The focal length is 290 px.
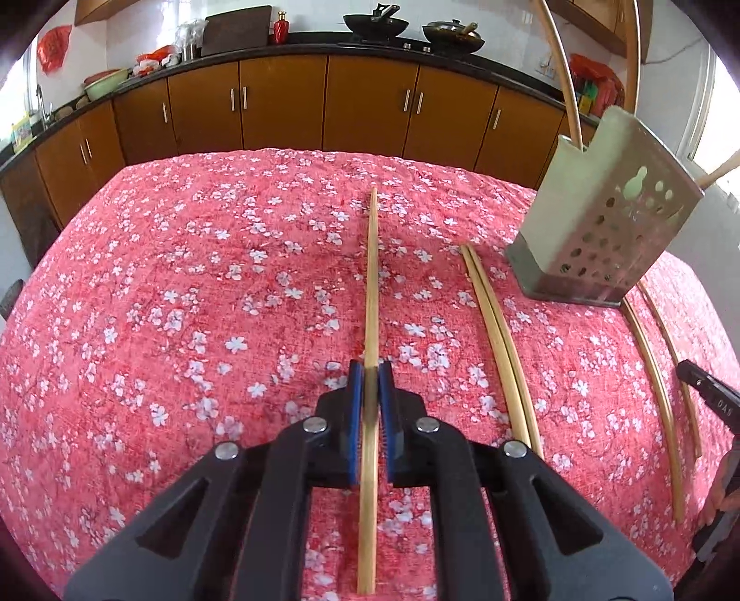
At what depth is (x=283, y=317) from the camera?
0.478 feet

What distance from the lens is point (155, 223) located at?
0.184 m

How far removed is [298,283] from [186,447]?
10.8 cm

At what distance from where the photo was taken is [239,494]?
5.5cm

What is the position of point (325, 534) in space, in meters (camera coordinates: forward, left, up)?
(0.083, 0.017, -0.092)

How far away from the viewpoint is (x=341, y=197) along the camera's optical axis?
225 millimetres

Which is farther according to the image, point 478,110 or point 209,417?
point 478,110

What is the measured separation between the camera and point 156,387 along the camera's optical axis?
10.8 cm

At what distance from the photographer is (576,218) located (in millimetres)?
131

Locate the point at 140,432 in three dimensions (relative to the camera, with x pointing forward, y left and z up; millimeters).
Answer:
(92, 110, -62)

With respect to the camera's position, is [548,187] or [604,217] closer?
[604,217]

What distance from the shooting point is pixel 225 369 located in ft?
0.401

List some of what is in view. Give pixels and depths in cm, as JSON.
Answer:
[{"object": "red floral tablecloth", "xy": [184, 301], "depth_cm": 14.3}, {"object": "perforated grey utensil holder", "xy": [606, 230], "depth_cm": 13.1}, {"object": "long bamboo chopstick", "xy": [372, 277], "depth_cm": 16.6}]

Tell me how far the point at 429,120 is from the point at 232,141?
923mm

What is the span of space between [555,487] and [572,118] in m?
0.179

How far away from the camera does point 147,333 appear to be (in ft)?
0.412

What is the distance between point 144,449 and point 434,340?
0.160 m

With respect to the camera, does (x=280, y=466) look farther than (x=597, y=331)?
No
